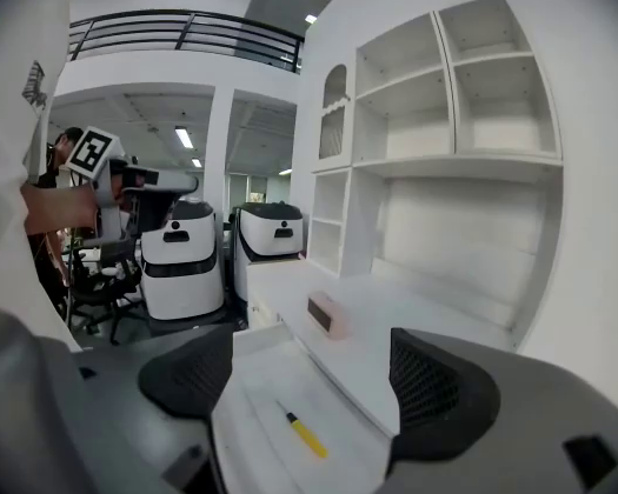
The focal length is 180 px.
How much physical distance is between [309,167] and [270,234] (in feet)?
2.597

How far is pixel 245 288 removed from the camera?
1399 millimetres

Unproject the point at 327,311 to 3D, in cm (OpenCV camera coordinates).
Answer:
(4.6, 15.7, 41.6)

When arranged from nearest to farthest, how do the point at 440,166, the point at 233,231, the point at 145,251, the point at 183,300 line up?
the point at 440,166, the point at 145,251, the point at 183,300, the point at 233,231

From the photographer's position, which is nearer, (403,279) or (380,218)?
(403,279)

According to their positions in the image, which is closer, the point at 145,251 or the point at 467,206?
the point at 467,206

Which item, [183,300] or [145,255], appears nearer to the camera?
[145,255]

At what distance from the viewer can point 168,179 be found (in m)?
0.201

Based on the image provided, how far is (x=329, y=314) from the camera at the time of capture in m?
0.411

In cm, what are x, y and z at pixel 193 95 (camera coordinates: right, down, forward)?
(-153.2, -200.2, 164.5)

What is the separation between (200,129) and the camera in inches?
100.88

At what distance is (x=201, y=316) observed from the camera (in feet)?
3.889

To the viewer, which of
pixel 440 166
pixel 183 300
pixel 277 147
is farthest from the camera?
pixel 277 147

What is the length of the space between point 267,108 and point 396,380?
3.038m

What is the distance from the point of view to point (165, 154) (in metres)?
3.253

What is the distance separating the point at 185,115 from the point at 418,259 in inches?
143.42

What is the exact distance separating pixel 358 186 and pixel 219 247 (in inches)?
57.65

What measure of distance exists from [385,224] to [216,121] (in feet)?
6.416

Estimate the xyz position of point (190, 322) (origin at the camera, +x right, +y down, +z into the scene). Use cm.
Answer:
(-88.3, 56.8, 111.5)

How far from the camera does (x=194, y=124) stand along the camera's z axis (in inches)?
89.45

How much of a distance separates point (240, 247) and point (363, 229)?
1005 mm

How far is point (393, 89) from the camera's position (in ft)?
1.673

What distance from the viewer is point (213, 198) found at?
5.580 ft
